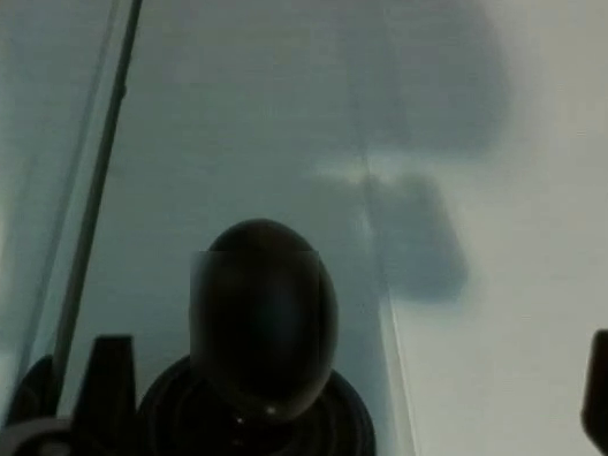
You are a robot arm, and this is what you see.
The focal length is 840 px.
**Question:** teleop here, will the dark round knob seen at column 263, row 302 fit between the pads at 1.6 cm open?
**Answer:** No.

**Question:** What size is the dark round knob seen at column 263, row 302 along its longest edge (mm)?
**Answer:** Estimated 49 mm.

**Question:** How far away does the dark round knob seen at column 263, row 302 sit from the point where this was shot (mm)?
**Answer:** About 184 mm.

